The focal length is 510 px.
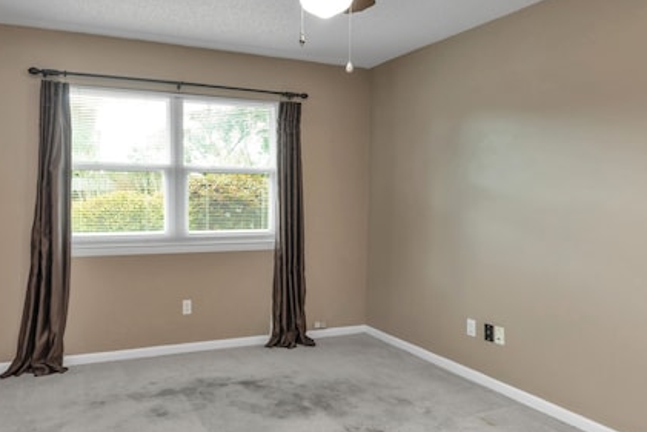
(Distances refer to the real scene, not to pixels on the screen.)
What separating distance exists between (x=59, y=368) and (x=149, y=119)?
77.3 inches

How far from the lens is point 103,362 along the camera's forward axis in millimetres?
3884

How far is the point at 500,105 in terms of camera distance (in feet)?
11.3

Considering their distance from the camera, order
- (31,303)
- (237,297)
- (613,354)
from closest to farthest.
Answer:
(613,354), (31,303), (237,297)

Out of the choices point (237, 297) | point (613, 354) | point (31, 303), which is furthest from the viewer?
point (237, 297)

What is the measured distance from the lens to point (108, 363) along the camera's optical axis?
3867 mm

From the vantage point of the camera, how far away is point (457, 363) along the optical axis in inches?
152

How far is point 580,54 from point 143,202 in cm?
323

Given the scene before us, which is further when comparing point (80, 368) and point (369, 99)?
point (369, 99)

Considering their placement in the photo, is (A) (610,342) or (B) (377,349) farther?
(B) (377,349)

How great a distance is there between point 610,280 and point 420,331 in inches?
66.9

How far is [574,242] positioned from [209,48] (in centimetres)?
303

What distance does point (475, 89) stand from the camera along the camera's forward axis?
11.9 ft

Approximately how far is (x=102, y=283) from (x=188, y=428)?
1.53 m

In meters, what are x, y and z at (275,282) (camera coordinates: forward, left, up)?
(4.42, 0.42, -0.56)

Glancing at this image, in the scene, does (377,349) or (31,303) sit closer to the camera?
(31,303)

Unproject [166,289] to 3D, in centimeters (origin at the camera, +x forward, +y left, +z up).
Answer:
(411, 128, -59)

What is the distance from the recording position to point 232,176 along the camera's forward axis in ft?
14.3

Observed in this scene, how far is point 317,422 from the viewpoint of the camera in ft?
9.91

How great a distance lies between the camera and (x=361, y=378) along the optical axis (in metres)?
3.72

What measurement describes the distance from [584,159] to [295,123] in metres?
2.31

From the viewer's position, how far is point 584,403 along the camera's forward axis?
118 inches

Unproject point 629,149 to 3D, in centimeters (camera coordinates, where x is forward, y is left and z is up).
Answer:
(272, -160, 35)
